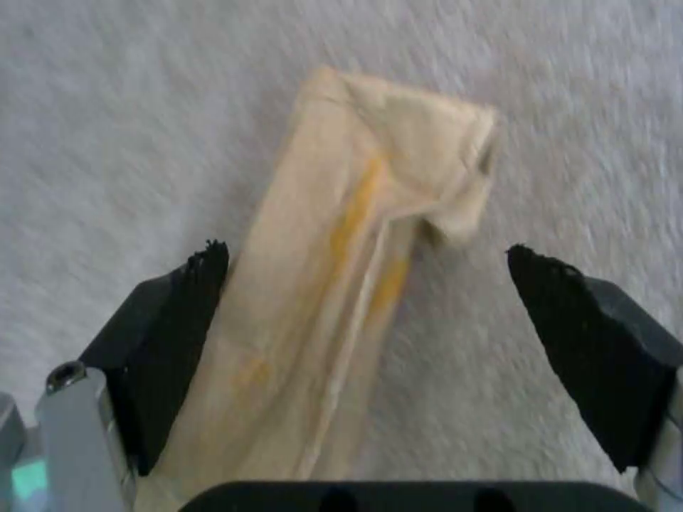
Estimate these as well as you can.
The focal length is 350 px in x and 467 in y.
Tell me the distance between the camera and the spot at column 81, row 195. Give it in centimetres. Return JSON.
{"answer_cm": 19.2}
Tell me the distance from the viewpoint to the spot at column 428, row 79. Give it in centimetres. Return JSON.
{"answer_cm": 19.4}
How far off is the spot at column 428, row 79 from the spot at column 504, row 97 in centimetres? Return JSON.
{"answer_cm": 4.2}
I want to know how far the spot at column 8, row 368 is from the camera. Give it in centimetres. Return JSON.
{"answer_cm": 17.4}
